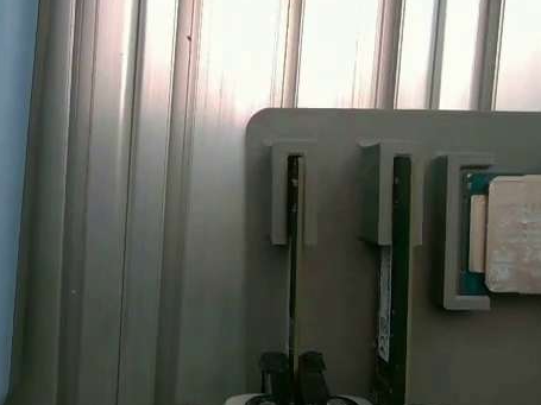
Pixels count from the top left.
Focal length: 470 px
What's the depth of point column 263, row 189 in this frame (cm)?
18.2 cm.
What is the depth value of point column 121, row 55 (cm)?
18.3 cm.
Find any ram. Give the pixel, then the depth in cm. If something is missing from the image, reply 'can't see it'.
column 293, row 238, 16.2 cm
Is a silver-topped processor visible? Answer yes or no.
Yes.
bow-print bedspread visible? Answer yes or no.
No.
